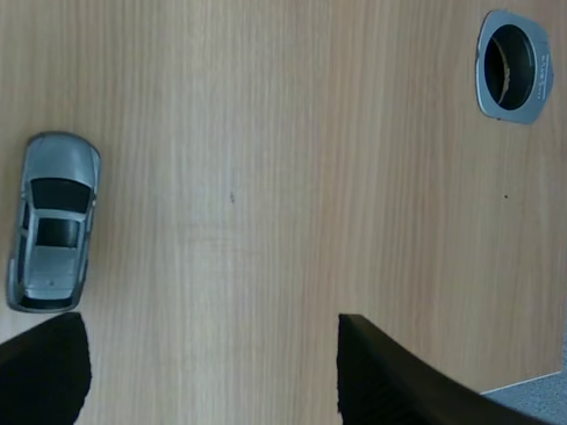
Estimate depth: pixel <457, 4>.
[a] 27.2 centimetres
[b] 58.1 centimetres
Answer:
a
Find the distance between pixel <292, 99> and the camera.
[a] 15.8 centimetres
[b] 22.1 centimetres
Answer:
b
Q: distance between pixel <262, 17> and pixel <457, 4>?
[a] 13.6 centimetres
[b] 7.3 centimetres
[c] 4.0 centimetres
Answer:
a
I want to know how far pixel <411, 16> is from the camera.
[a] 13.6 centimetres
[b] 48.0 centimetres
[c] 25.5 centimetres
[d] 90.3 centimetres
Answer:
c
Pixel <309, 21> — depth?
[a] 22.2 centimetres
[b] 13.9 centimetres
Answer:
a
Next, the distance between pixel <565, 136> and pixel <309, 21>.
[a] 23.5 centimetres
[b] 39.1 centimetres
Answer:
a
i need the depth for pixel <262, 17>
[a] 34.3 centimetres
[b] 20.9 centimetres
[c] 56.3 centimetres
[d] 12.7 centimetres
Answer:
b
